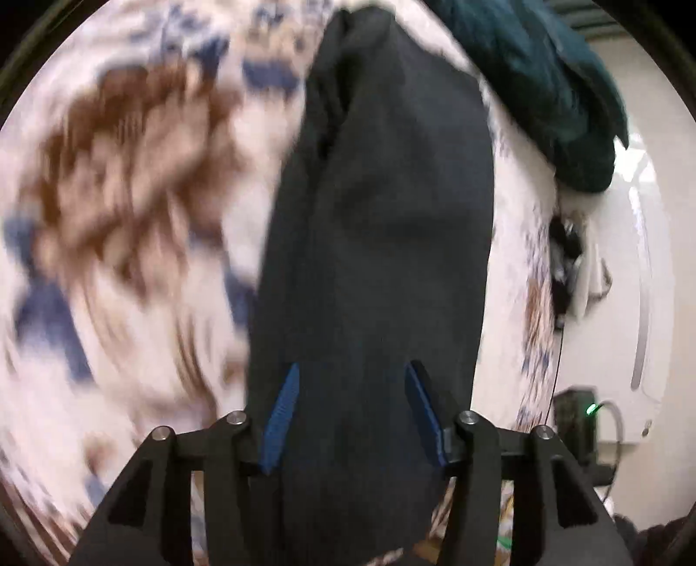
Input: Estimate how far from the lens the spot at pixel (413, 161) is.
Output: 7.4 inches
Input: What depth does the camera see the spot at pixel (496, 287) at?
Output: 11.3 inches
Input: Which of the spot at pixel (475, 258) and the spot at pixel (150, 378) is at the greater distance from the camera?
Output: the spot at pixel (475, 258)
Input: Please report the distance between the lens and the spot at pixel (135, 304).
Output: 3.8 inches
